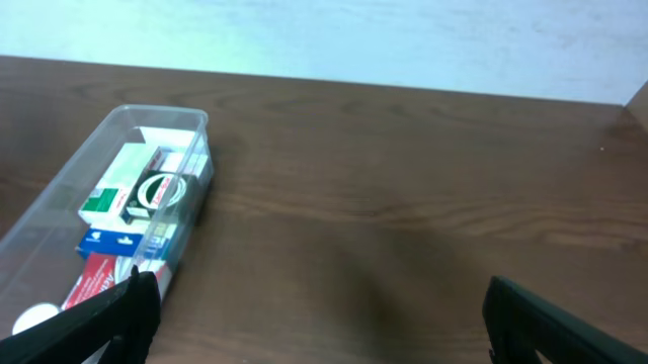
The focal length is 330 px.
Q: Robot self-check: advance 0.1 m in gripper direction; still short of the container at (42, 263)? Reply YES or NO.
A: YES
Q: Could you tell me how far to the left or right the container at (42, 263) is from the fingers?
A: Left by 0.301 m
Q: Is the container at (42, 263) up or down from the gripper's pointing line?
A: Down
